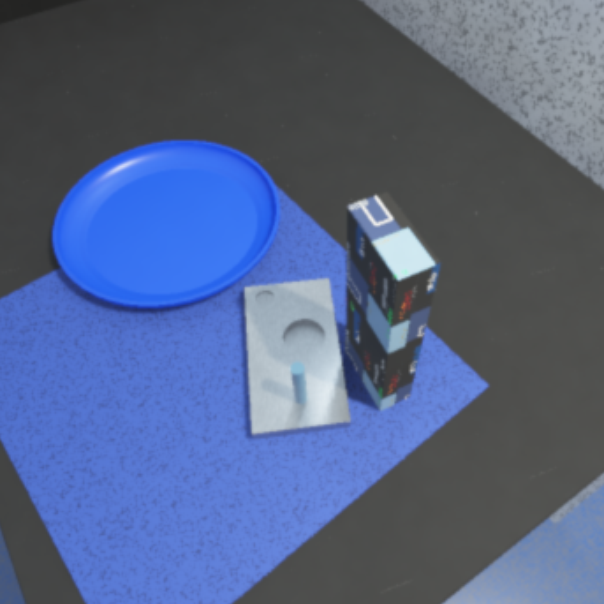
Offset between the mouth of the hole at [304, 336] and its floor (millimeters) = 11
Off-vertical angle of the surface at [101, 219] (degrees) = 89
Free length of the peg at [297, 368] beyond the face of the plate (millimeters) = 62
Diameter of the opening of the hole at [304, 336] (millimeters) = 44
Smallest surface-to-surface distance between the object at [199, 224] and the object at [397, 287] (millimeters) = 140
